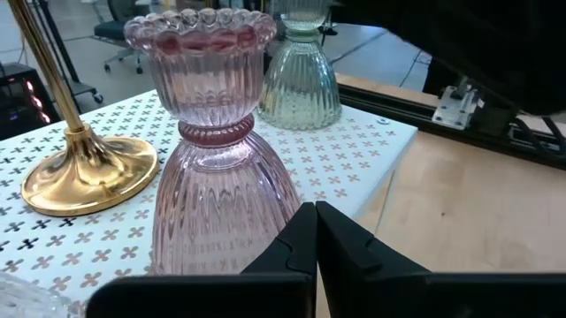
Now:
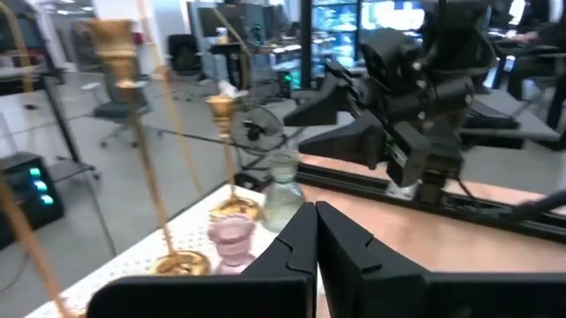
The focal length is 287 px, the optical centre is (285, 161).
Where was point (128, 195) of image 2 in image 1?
hidden
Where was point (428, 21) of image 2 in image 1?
out of view
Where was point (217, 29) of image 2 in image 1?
out of view
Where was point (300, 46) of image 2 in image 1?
out of view
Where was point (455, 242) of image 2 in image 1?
[527, 188]
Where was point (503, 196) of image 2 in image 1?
out of view
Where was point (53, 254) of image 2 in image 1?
hidden
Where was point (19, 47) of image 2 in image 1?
out of view
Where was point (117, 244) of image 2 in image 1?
hidden
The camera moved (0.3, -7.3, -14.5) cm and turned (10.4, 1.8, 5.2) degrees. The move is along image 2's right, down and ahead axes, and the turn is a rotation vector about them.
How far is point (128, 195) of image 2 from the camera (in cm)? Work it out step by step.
Match in image 1: hidden, so can't triangulate
Depth by eye: about 234.9 cm
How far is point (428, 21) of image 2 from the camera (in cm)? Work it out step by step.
Match in image 1: out of view, so can't triangulate
Depth by eye: about 28.1 cm
